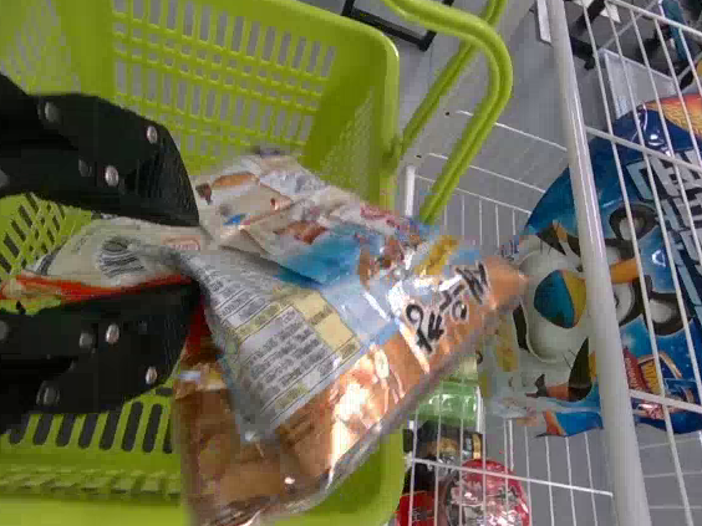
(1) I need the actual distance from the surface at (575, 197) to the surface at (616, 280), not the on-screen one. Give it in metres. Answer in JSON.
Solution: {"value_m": 0.168}
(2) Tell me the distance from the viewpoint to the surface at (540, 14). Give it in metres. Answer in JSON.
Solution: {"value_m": 2.248}
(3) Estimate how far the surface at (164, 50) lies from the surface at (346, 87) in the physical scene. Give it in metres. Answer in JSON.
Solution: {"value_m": 0.144}
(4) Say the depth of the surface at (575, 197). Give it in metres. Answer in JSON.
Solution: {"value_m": 0.262}
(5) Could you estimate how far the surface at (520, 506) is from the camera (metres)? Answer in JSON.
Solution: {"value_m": 0.508}
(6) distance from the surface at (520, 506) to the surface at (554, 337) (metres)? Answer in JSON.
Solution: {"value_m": 0.209}
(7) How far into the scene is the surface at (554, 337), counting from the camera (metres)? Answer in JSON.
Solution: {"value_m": 0.421}
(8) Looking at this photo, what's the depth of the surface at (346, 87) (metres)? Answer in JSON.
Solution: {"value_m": 0.393}
